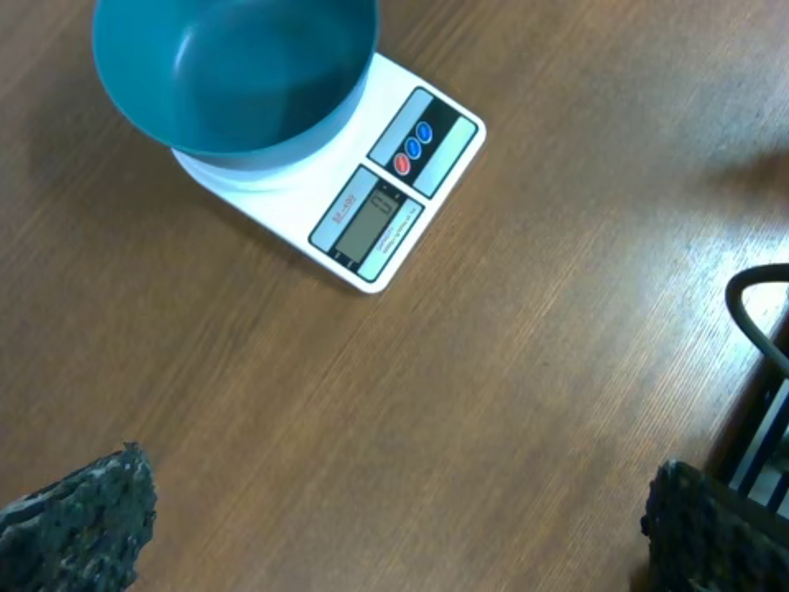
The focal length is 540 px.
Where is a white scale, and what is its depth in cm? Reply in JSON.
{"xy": [349, 203], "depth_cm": 37.6}
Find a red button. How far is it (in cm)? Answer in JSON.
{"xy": [403, 165], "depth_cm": 38.2}
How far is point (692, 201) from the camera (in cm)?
39.7
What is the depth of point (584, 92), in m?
0.41
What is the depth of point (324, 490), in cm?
36.2
